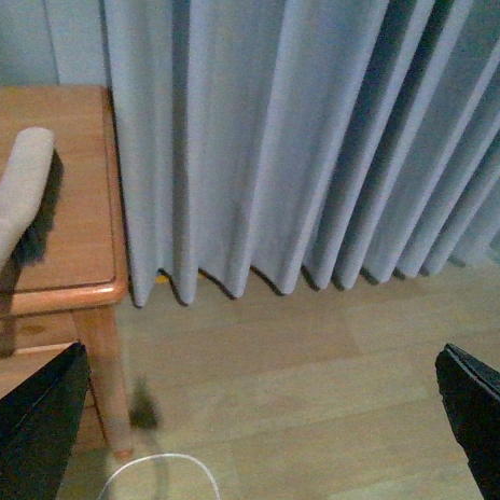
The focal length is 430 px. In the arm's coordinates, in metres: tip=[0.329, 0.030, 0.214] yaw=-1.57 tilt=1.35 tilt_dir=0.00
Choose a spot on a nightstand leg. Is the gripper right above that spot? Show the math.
Nightstand leg: pixel (105, 377)
Going straight down, the gripper lands: below the image
Offset right in the image: about -0.131 m
Offset up in the image: about 0.218 m
Image right, in the arm's axes = (cos(yaw), sin(yaw)) = (cos(-1.57), sin(-1.57)) = (0.001, -1.000)
Image up, in the arm's axes = (-sin(yaw), cos(yaw)) = (1.000, 0.001)
Move = offset right * image right + offset up * image up = -0.131 * (0.001, -1.000) + 0.218 * (1.000, 0.001) = (0.218, 0.131) m
New position = tip + move = (0.329, 0.030) + (0.218, 0.131) = (0.547, 0.161) m
Length of the move = sqrt(0.218^2 + 0.131^2) = 0.254 m
Lined up (within 0.02 m)? 0.254 >= 0.02, so no
